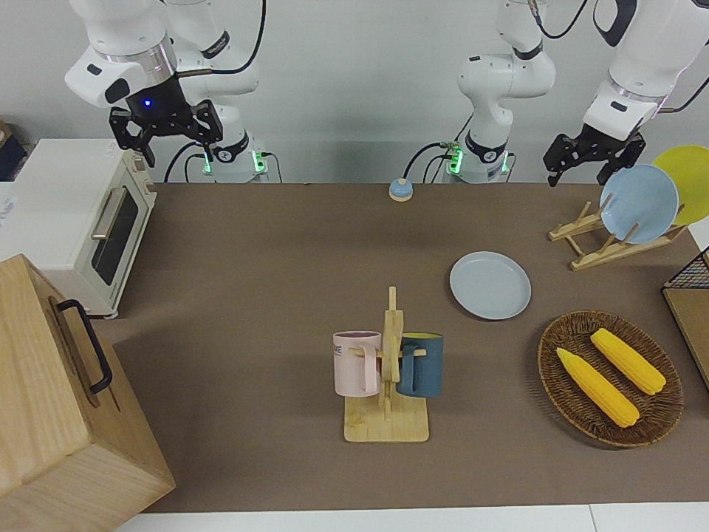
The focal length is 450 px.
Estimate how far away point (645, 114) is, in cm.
61.8
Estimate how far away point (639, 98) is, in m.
0.609
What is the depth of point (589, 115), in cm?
62.3
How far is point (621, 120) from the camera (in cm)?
60.8
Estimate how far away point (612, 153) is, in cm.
72.6
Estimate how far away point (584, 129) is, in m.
0.708
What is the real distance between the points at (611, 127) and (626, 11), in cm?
14.3
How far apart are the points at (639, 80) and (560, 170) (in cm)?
18.7
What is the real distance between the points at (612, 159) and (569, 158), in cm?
6.8
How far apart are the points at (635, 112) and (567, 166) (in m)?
0.152
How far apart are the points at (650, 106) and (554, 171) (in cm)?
18.0
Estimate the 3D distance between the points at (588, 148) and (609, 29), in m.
0.176
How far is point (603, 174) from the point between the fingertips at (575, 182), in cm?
4.6
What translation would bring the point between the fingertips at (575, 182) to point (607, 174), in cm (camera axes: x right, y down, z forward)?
4.4, -1.0, -2.4
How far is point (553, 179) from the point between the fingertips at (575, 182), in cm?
5.6
